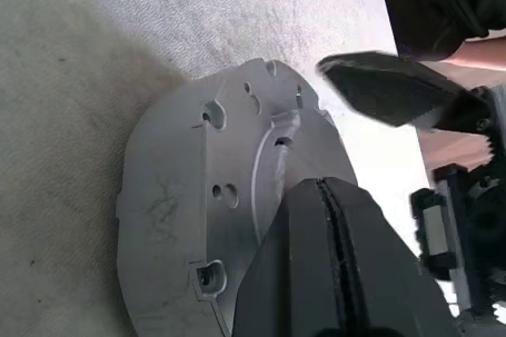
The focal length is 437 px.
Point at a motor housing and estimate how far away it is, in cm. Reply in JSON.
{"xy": [163, 252], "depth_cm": 9.2}
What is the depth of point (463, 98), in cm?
15.4
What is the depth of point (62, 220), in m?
0.096
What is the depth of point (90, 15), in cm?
11.4
